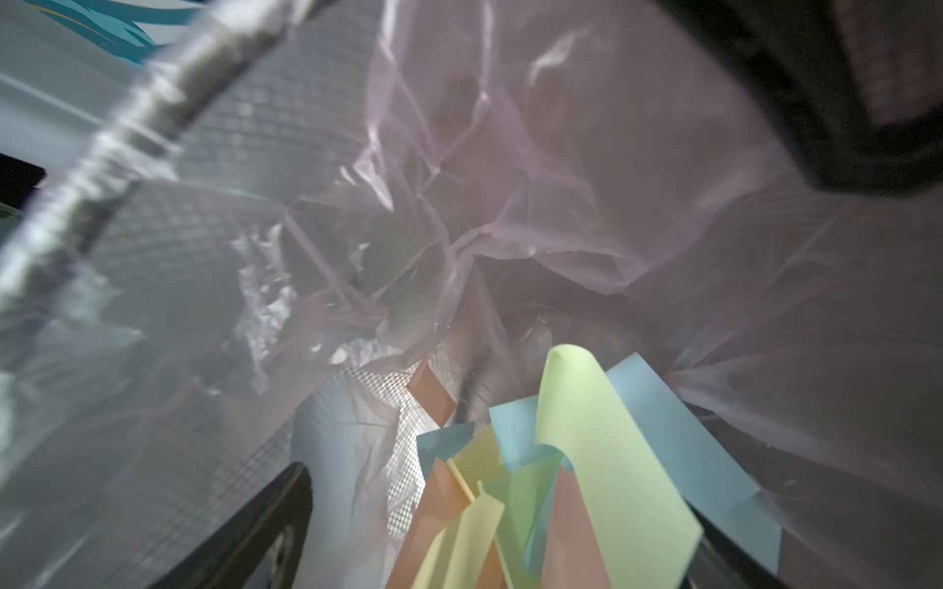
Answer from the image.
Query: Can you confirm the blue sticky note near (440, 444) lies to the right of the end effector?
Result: No
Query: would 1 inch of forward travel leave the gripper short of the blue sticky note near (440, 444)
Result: Yes
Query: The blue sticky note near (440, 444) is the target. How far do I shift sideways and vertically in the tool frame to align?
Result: Left 0.015 m and down 0.079 m
